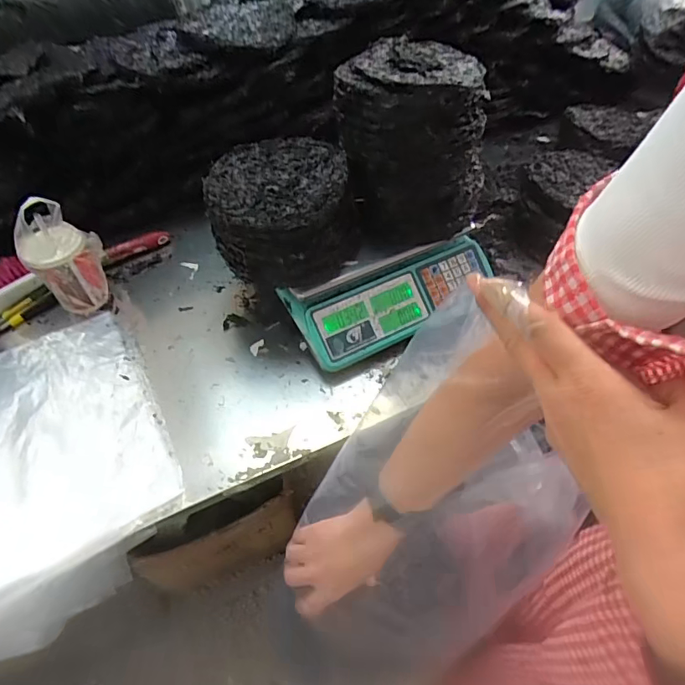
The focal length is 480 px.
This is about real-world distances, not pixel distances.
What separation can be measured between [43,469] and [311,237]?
46.3 cm

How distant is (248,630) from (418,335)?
80.8cm

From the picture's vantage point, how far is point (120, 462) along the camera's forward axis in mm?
640

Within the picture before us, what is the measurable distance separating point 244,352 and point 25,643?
1.455ft

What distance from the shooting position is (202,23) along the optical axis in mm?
830

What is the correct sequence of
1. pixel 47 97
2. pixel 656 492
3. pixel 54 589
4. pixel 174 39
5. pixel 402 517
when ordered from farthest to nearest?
pixel 174 39 → pixel 47 97 → pixel 54 589 → pixel 402 517 → pixel 656 492

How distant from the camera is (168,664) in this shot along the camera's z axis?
103.7cm

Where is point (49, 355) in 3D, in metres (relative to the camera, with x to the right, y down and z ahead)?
(-0.444, 0.020, 0.730)

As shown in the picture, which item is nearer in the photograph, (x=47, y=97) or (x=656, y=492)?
(x=656, y=492)

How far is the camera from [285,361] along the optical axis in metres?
0.75

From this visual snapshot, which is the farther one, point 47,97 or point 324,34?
point 324,34

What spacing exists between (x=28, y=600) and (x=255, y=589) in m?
0.65

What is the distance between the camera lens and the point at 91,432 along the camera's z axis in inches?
25.99

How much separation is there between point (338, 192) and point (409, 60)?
0.20 meters

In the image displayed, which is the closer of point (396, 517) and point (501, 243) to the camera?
point (396, 517)

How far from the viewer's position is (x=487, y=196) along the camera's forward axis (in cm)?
99.3

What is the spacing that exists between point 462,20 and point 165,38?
593mm

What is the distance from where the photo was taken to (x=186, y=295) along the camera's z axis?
82.5 cm

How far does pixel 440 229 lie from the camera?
0.73 metres

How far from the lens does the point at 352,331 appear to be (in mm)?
712

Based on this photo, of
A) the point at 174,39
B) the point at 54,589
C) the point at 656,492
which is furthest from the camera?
the point at 174,39

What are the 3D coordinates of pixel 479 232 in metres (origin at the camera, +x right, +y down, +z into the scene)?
(0.265, -0.213, 0.931)

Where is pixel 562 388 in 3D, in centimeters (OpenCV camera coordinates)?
(10.7, 2.2, 23.5)
